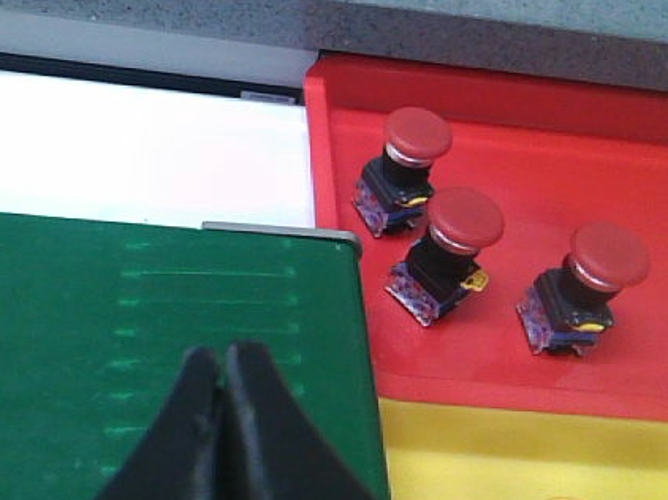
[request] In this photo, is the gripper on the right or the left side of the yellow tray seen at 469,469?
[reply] left
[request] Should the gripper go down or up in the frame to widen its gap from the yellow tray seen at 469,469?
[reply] up
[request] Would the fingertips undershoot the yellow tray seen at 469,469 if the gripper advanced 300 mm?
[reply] no
